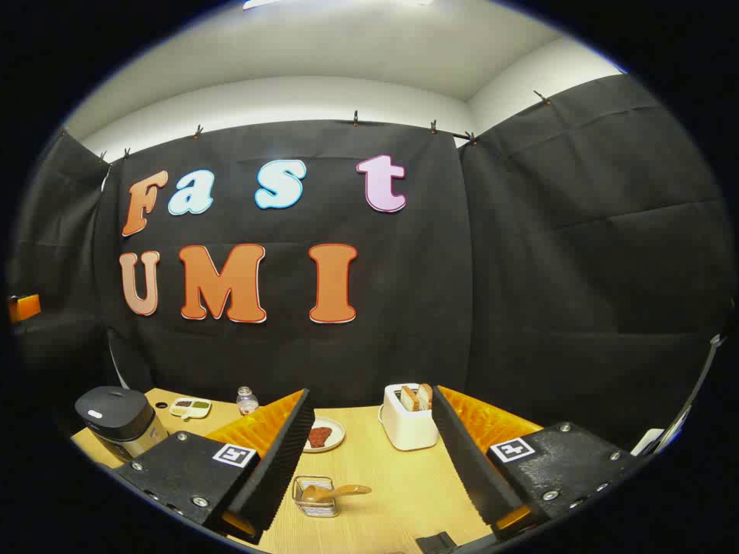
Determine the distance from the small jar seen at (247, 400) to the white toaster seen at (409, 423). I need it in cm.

Approximately 44.6cm.

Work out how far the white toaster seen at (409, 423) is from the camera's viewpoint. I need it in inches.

Looks like 18.8in.

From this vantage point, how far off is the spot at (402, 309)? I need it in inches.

The spot at (402, 309) sits about 34.6in away.

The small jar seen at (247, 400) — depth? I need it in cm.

Roughly 54.3cm.

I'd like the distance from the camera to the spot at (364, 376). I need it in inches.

Its depth is about 33.2in.

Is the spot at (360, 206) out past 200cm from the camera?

No

